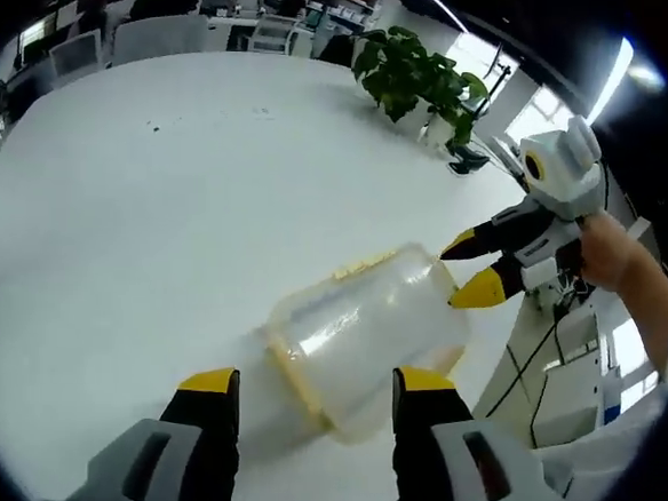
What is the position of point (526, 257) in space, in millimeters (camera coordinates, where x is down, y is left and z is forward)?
(4, -156, 150)

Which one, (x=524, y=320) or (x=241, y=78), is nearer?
(x=241, y=78)

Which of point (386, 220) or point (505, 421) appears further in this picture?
point (505, 421)

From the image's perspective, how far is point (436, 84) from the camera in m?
0.444

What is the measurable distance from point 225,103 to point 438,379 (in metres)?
0.517

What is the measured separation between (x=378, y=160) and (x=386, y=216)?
14.8 centimetres

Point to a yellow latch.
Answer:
[362,262]

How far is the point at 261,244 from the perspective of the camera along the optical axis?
0.795ft

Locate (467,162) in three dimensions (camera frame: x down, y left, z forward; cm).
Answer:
(-28.1, -42.5, 65.3)

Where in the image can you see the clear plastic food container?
[367,335]

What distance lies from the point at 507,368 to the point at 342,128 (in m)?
1.999

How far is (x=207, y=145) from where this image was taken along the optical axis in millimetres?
294

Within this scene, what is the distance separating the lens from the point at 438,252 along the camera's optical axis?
353 mm

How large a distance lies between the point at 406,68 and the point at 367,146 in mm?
259

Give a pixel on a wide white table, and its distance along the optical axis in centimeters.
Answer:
(138, 209), 20.3 centimeters

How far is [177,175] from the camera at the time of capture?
0.810 ft

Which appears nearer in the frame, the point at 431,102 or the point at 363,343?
the point at 363,343

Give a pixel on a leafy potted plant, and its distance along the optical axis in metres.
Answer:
(419,78), 0.447 metres

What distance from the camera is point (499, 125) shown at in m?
3.064

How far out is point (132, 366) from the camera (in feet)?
0.422

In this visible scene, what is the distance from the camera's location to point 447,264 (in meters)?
0.344
